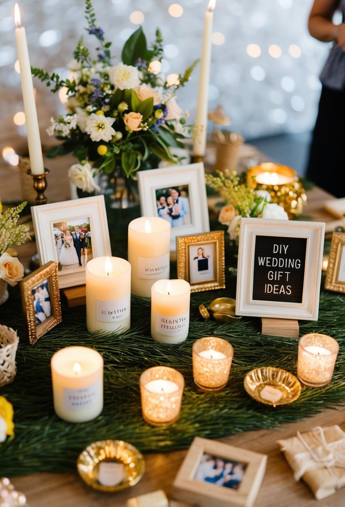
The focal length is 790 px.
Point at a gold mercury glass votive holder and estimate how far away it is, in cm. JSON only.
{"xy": [161, 395], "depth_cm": 106.9}
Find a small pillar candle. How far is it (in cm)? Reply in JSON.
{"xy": [77, 383], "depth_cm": 106.1}
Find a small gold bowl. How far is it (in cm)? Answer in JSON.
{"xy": [110, 457], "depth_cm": 104.2}
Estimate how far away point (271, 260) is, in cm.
128.5
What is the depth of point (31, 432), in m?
1.078
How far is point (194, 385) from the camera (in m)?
1.169
